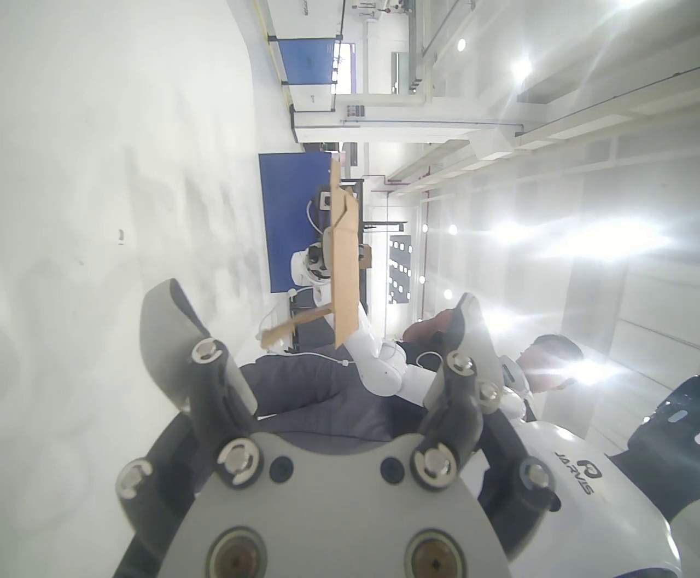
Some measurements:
> I want to know how far pixel (272, 421) is from the camera.
90.3 centimetres
> How much distance lies between pixel (323, 103) and pixel (313, 402), point to point?
654.4 centimetres
> Of pixel (136, 324) and pixel (319, 24), which is a longer way from the camera?
pixel (319, 24)
